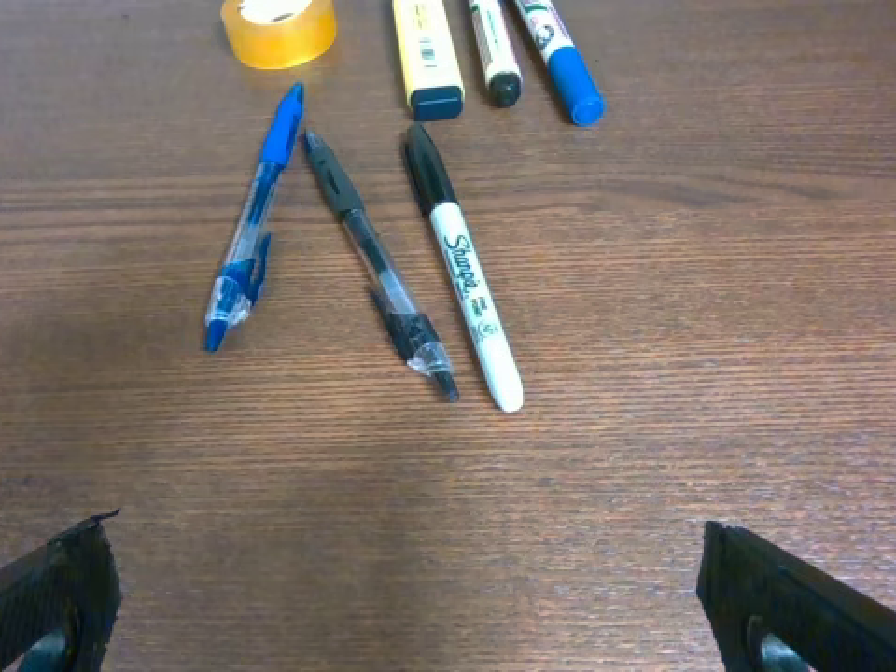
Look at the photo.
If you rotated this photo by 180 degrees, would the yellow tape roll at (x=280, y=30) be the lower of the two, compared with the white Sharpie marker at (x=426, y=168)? yes
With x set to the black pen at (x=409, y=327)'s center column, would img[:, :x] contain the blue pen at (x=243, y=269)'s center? yes
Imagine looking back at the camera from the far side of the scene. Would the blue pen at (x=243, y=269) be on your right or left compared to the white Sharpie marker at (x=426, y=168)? right
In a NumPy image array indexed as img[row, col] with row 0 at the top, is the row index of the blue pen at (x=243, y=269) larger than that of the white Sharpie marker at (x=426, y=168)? yes
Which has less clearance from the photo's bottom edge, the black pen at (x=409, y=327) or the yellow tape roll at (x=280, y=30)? the black pen
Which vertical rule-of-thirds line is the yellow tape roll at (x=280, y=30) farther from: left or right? right
